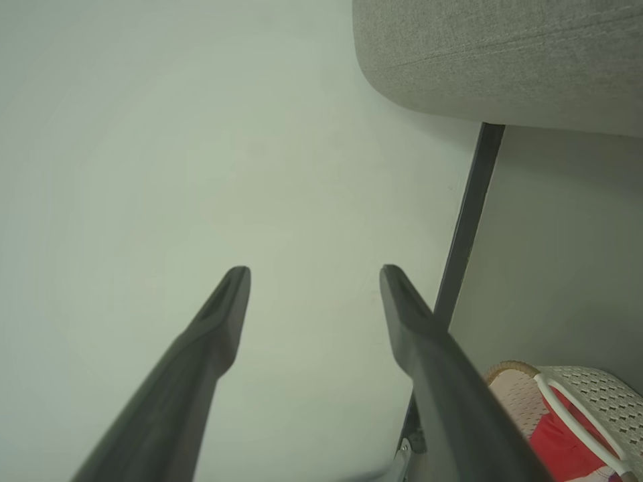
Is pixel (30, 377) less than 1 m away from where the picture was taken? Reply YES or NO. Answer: YES.
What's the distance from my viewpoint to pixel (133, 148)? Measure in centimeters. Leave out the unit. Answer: 50.6
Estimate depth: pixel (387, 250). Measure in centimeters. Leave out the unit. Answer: 66.1
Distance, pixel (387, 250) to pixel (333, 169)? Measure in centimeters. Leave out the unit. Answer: 19.9
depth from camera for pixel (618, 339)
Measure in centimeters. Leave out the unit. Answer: 40.8
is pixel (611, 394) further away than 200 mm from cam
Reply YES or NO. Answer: YES.
